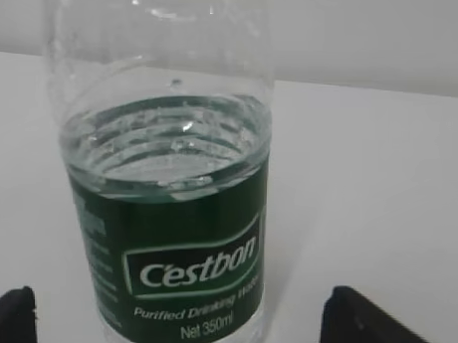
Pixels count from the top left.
fingertips → the bottle at (167, 231): 18 mm
